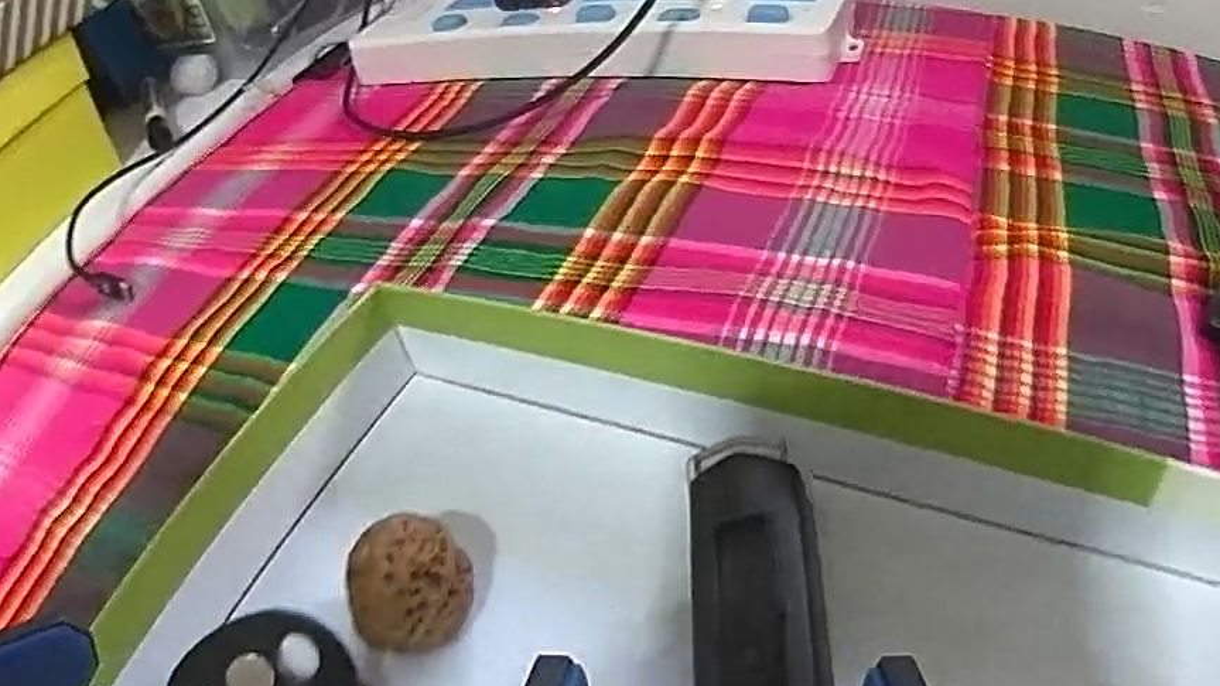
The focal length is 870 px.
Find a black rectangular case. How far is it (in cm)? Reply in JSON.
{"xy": [757, 618], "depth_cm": 16.3}
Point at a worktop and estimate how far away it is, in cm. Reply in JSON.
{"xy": [864, 193], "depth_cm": 29.1}
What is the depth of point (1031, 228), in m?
0.27
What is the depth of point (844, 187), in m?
0.29
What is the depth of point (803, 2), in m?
0.35
